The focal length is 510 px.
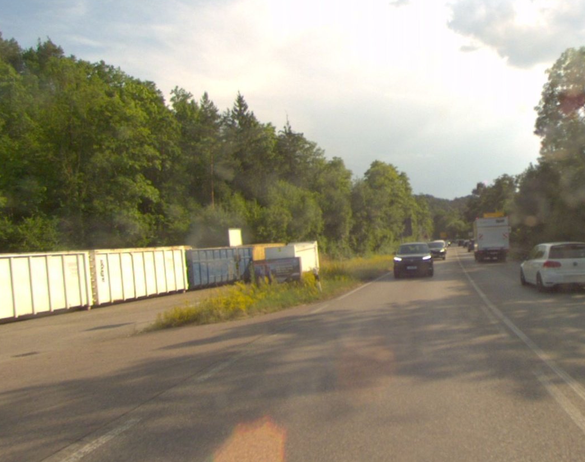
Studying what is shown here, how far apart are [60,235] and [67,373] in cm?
3743

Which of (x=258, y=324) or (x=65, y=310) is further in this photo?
(x=65, y=310)

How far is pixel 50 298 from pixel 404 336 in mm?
17929

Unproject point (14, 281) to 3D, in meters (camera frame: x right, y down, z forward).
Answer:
(-9.68, 1.92, 21.61)

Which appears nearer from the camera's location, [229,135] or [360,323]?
[360,323]

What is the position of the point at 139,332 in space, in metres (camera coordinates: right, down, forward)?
(-4.22, 3.04, 16.50)

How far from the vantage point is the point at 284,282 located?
19296mm

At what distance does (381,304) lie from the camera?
45.4ft

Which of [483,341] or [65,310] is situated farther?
[65,310]

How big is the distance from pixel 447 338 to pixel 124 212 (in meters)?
42.5

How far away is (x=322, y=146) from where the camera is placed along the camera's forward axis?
7245 cm

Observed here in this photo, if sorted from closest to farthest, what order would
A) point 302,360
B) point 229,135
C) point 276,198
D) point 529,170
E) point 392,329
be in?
point 302,360, point 392,329, point 529,170, point 276,198, point 229,135

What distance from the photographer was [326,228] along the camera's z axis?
2108 inches

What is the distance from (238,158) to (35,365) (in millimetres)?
45909

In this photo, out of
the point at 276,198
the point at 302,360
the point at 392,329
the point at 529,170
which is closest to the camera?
the point at 302,360

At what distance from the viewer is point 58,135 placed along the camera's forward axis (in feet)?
165

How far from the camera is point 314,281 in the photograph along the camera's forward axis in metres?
19.0

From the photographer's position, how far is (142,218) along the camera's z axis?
4778 cm

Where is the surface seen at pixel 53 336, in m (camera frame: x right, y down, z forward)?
(-6.80, 3.22, 17.39)

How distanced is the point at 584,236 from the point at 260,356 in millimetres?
19417

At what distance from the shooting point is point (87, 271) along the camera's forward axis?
24565mm

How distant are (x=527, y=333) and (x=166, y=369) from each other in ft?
19.4

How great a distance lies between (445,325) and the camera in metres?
9.56
